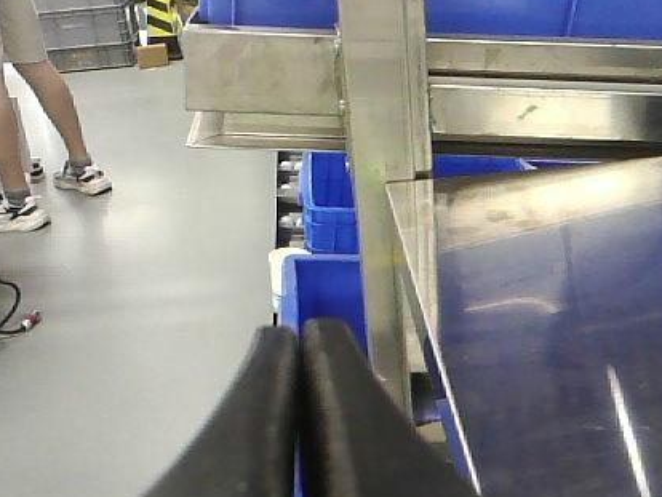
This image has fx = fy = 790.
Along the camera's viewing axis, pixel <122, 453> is 1.5m out.
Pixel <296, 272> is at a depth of 1.1m.
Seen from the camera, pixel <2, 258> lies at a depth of 2.3m.
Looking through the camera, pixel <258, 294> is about 2.0m away.
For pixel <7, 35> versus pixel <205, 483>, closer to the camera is pixel <205, 483>.
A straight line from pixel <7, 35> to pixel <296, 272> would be 1.7m long.
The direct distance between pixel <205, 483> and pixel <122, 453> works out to 1.5m.
